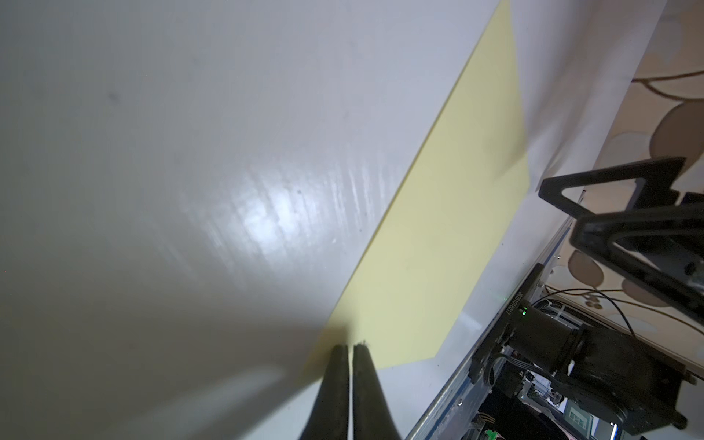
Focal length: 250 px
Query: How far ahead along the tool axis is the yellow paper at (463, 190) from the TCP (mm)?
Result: Something like 41 millimetres.
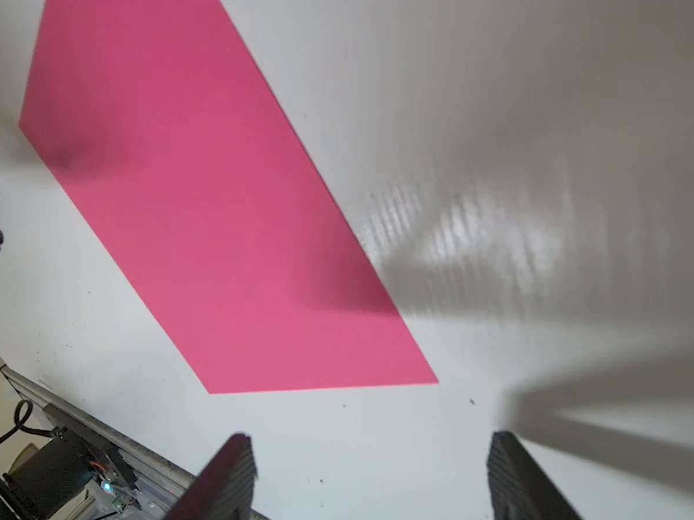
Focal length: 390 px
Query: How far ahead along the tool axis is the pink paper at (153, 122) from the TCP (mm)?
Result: Something like 51 millimetres.
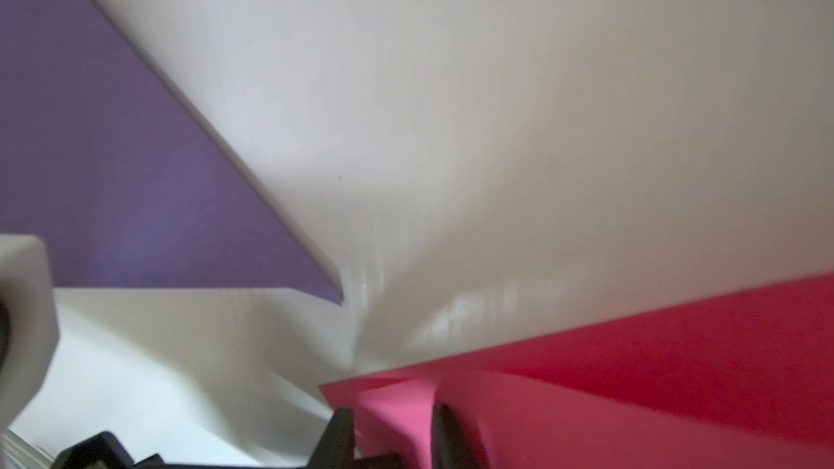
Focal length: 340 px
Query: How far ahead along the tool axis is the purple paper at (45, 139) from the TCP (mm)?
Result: Something like 42 millimetres.
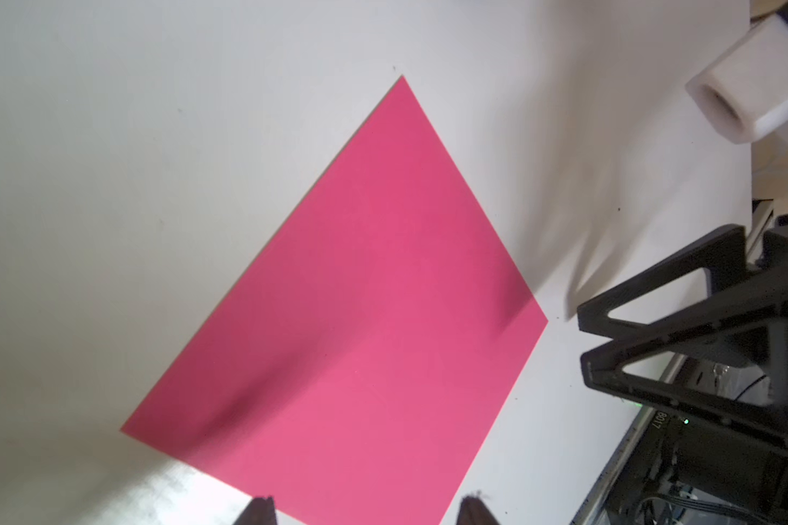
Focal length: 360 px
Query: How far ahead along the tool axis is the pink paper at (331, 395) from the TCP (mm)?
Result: Something like 46 millimetres.
